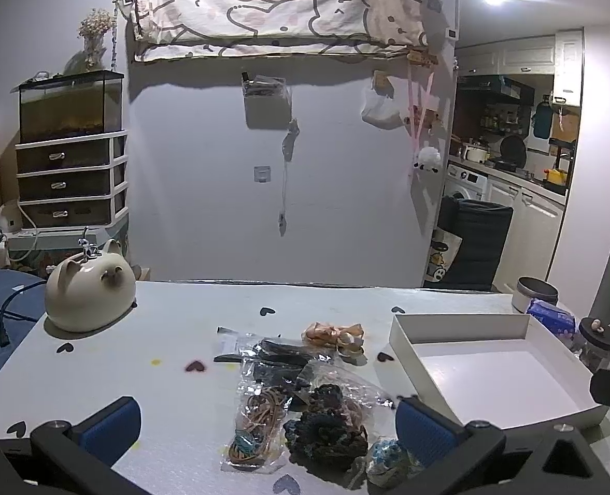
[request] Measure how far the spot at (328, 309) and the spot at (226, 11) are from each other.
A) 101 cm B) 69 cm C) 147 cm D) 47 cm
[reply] A) 101 cm
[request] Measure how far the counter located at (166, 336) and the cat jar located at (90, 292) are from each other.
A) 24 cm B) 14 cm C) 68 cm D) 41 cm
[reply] B) 14 cm
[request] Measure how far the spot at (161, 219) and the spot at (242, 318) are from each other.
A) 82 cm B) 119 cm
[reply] A) 82 cm
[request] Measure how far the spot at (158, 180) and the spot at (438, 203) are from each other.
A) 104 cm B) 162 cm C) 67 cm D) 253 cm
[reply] A) 104 cm
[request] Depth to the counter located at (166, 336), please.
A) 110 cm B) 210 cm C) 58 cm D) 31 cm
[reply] C) 58 cm
